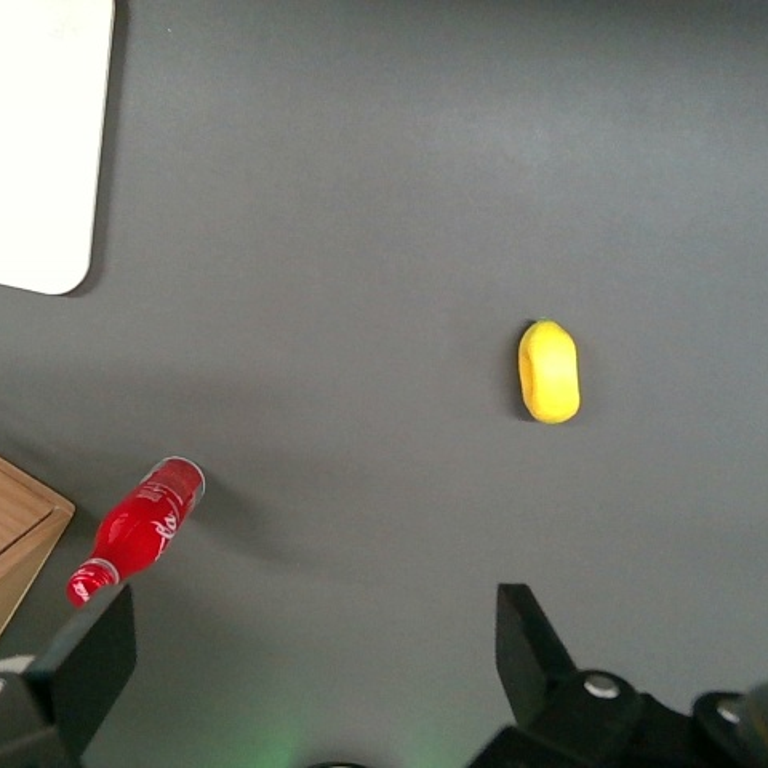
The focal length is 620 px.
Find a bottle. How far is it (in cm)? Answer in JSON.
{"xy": [138, 528], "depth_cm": 46.1}
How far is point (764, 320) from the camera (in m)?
0.512
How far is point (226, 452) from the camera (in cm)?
57.1
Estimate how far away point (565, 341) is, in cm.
48.6
